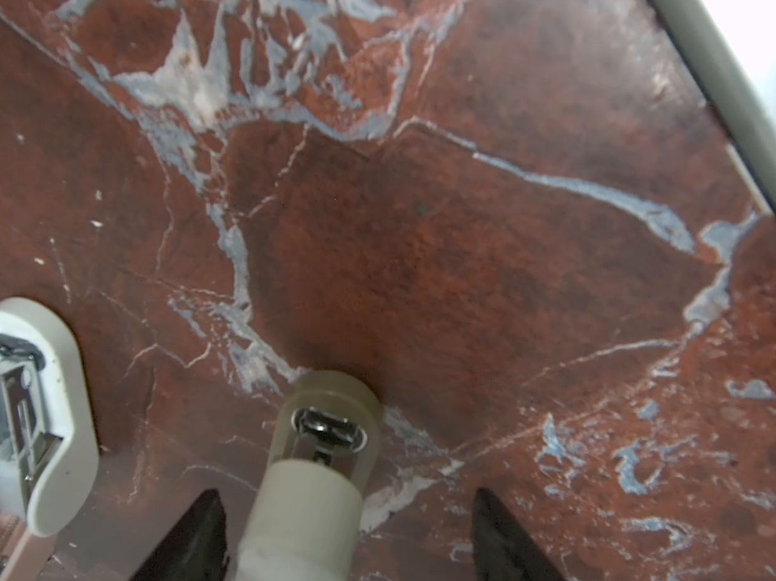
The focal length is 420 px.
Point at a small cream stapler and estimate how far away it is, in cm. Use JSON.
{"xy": [314, 484], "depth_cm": 8.1}
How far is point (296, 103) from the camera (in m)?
0.08
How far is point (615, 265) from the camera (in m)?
0.08
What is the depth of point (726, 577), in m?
0.11
